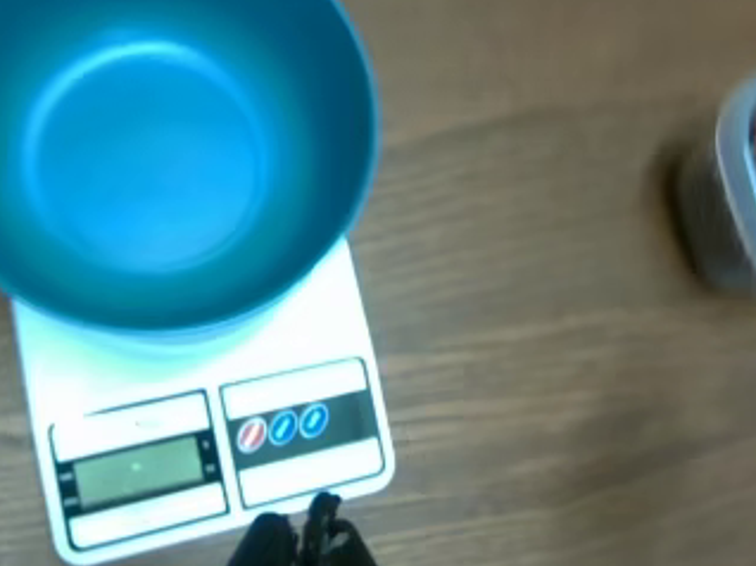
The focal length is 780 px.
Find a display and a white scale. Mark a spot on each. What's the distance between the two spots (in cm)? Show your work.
Display: at (124, 476), depth ≈ 32.7 cm
White scale: at (198, 429), depth ≈ 33.6 cm
Difference in the image plane ≈ 3.5 cm
Depth difference = 33.6 - 32.7 = 0.9 cm
Straight-line distance = sqrt(difference in the image plane^2 + depth difference^2) = sqrt(3.5^2 + 0.9^2) = 3.6 cm
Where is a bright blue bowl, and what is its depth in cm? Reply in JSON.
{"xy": [146, 143], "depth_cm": 33.9}
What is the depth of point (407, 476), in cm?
37.1
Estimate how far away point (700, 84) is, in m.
0.46
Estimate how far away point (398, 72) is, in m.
0.42
